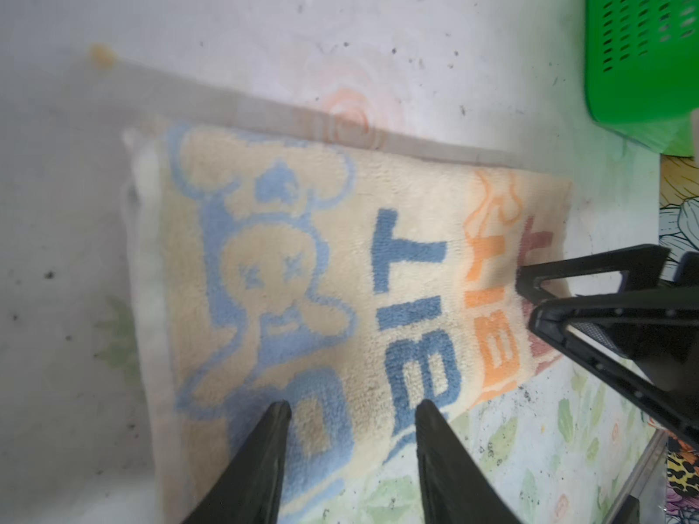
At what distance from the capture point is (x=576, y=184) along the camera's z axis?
271 millimetres

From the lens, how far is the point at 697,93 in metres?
0.212

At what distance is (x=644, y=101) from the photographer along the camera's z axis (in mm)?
242

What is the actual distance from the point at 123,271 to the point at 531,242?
210 mm

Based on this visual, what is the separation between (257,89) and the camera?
108 millimetres

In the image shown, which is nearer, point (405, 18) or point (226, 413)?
point (226, 413)

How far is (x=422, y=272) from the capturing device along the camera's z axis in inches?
5.29

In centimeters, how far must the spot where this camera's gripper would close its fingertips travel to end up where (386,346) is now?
3.5

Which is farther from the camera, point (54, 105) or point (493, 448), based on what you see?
point (493, 448)

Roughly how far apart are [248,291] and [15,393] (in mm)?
63

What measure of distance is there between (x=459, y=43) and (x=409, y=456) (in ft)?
0.730

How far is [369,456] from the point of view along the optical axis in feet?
0.383

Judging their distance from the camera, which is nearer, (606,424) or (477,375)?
(477,375)

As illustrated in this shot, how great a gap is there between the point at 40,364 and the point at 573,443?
0.396m

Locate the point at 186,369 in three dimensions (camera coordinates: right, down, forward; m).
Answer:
(-0.048, 0.030, 0.089)

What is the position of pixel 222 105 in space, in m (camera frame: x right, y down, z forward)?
(-0.044, -0.051, 0.102)

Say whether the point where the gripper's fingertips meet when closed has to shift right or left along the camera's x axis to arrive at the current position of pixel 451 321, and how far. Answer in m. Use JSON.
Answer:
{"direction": "right", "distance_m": 0.050}

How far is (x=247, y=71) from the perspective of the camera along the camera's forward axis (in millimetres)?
106

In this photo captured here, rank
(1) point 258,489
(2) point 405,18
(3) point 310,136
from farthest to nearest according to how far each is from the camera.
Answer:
1. (2) point 405,18
2. (3) point 310,136
3. (1) point 258,489

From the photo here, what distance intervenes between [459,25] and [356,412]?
0.202 meters

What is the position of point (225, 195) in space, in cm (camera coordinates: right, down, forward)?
(-3.8, -1.9, 9.0)

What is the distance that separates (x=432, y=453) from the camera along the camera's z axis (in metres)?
0.078

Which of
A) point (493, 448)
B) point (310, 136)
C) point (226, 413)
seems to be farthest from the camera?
point (493, 448)

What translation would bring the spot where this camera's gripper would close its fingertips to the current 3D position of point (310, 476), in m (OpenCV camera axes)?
(-0.013, 0.020, 0.007)

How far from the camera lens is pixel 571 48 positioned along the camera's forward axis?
10.07 inches

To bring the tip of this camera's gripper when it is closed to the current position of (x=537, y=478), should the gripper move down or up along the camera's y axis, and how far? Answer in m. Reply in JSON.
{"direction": "down", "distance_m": 0.123}

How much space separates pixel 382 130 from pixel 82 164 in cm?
11.3
